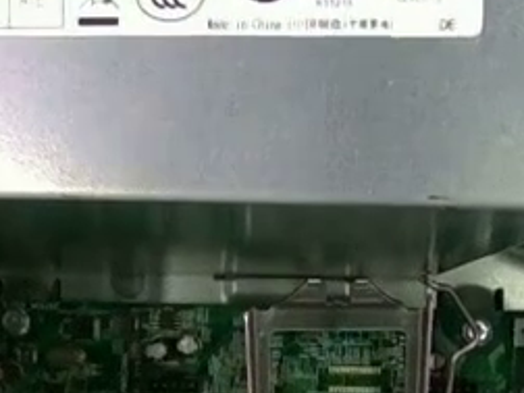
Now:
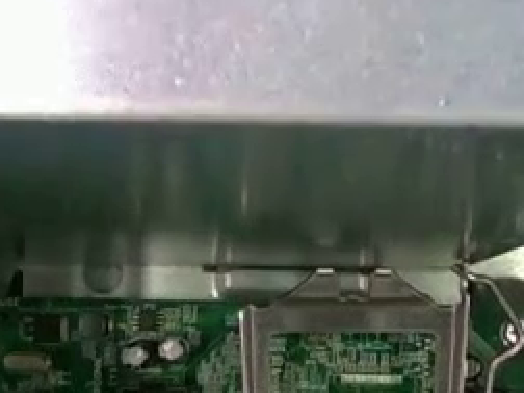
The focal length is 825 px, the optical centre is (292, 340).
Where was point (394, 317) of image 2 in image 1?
[372, 318]
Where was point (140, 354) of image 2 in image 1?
[161, 349]
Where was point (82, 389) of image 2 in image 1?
[112, 379]
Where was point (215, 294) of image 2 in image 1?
[223, 298]
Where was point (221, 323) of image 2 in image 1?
[229, 323]
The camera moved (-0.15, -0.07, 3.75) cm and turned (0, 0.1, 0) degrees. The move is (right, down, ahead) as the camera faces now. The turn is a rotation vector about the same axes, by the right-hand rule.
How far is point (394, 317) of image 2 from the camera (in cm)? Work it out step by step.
In image 1: (372, 318)
Lens distortion: small
Without the rotation = (372, 318) rotated by (0, -0.1, 0) degrees = (371, 318)
Parallax in x = 371 - 394 = -23 px
Pixels from centre = 371 - 292 = 79 px
Depth = (focal length · move right - pixels from centre · move ahead) / parallax = (825 · (-0.15) - 79 · 3.75) / (-23) = (-123.75 - 296.25) / (-23) = -420 / (-23) = 18.3 cm
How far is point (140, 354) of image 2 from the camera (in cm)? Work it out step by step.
In image 1: (161, 349)
Lens distortion: small
Without the rotation = (161, 349) rotated by (0, -0.1, 0) degrees = (160, 349)
Parallax in x = 160 - 140 = 20 px
Pixels from centre = 160 - 292 = -132 px
Depth = (focal length · move right - pixels from centre · move ahead) / parallax = (825 · (-0.15) - (-132) · 3.75) / 20 = (-123.75 - (-495)) / 20 = 371.25 / 20 = 18.6 cm
